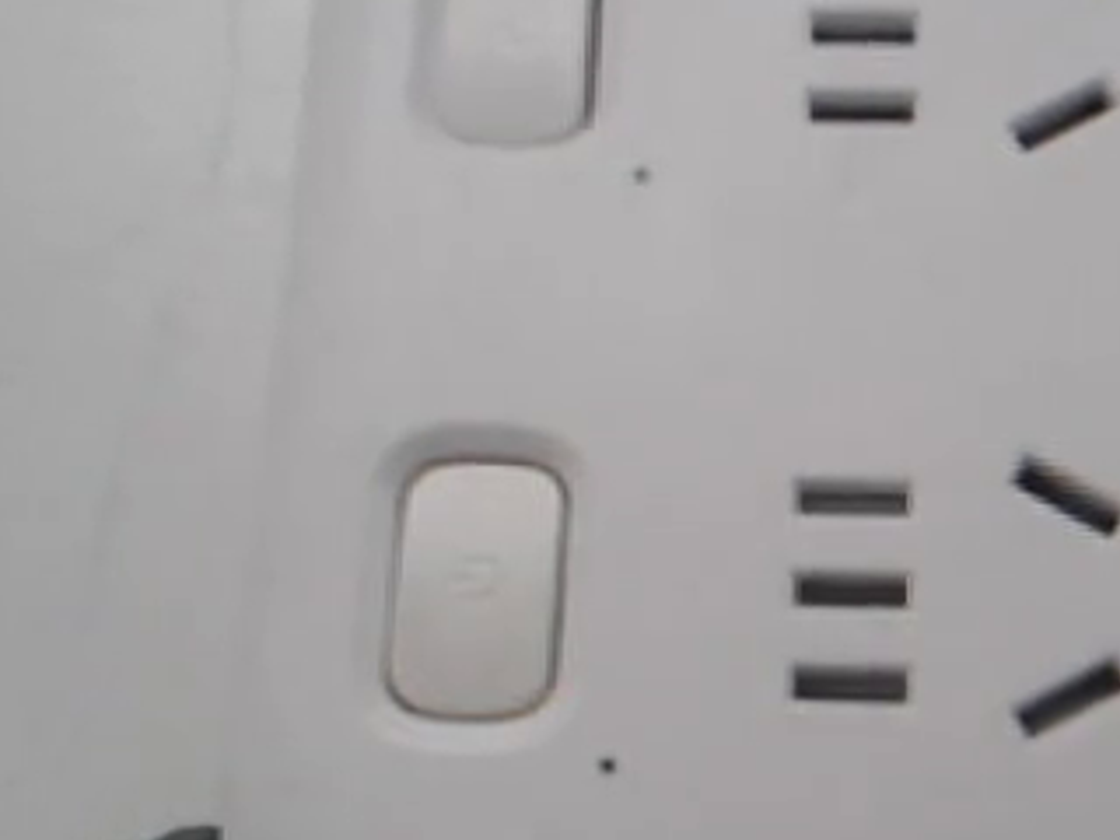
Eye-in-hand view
from the camera's view, the strip is, relative to the end switch, on the right.
Toward the strip, the end switch must move in the image in this vertical direction: up.
